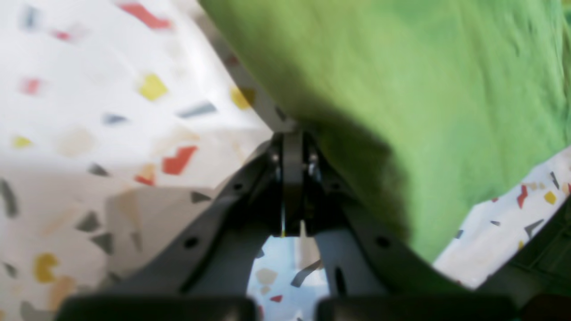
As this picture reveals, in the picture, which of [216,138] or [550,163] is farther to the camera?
[550,163]

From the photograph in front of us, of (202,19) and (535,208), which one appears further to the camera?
(535,208)

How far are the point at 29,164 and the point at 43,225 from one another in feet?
0.077

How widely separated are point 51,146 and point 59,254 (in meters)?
0.042

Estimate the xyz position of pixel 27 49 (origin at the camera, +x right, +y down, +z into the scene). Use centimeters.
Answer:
(-9.0, -3.9, 8.1)

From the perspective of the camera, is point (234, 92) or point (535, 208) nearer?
point (234, 92)

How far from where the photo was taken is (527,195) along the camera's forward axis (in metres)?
0.190

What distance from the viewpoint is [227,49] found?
4.03 inches

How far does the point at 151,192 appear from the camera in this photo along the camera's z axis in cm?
10.1

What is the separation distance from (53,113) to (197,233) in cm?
7.2

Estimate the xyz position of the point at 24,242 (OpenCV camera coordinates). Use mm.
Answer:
(-99, 30, 88)

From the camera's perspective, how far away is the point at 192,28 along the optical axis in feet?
0.319

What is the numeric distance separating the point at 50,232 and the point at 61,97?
51 millimetres

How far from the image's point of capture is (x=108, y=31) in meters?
0.088

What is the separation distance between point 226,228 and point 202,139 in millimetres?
48

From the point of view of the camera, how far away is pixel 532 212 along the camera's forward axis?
0.623 feet

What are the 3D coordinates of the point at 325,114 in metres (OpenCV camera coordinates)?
(0.015, -0.020, 0.103)

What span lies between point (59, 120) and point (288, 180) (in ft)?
0.282

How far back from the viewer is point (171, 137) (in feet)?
0.329

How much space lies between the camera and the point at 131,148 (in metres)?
0.096

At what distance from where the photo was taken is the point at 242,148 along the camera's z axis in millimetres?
111
